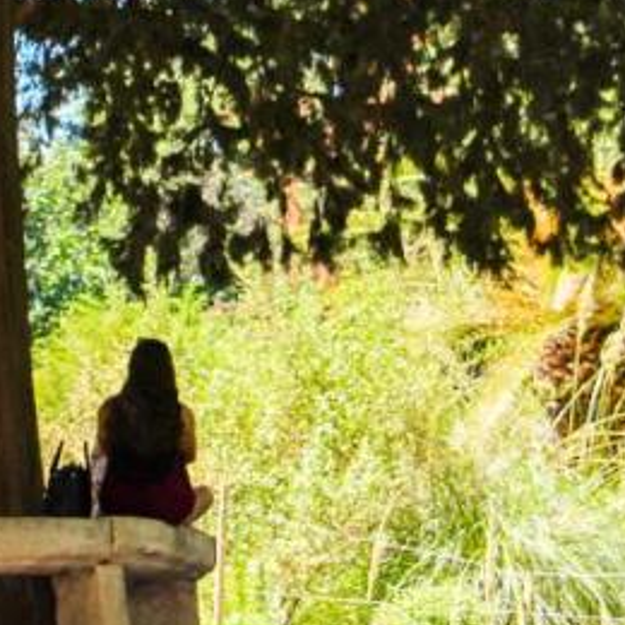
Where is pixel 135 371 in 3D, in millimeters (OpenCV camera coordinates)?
(-805, 268, 10673)

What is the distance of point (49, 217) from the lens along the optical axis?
99.8 feet

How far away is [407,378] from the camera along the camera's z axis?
717 inches

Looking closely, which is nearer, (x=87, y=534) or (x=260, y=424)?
(x=87, y=534)

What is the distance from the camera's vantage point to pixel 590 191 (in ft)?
45.6

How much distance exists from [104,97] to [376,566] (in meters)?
5.34

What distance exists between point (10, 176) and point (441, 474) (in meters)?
7.94

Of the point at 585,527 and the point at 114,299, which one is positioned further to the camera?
the point at 114,299

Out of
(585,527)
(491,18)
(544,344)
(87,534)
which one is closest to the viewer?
(87,534)

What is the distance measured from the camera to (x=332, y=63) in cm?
1293

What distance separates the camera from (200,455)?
18.9m

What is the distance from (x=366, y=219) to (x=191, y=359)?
3564mm

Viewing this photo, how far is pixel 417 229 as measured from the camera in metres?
13.6

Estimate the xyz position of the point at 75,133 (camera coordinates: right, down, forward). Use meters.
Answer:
(-1.49, -1.13, 14.67)

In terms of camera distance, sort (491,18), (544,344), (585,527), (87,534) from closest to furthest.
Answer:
(87,534)
(491,18)
(585,527)
(544,344)

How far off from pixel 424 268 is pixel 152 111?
24.5 feet

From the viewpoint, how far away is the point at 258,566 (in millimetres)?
18081

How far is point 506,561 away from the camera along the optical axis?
56.5 ft

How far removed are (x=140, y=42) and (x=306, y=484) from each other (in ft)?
19.0

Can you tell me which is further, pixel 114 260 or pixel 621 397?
pixel 621 397

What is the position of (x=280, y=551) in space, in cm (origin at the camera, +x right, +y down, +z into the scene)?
(-25, 180, 1787)

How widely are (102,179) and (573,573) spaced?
5269mm

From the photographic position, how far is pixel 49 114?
14.3 m
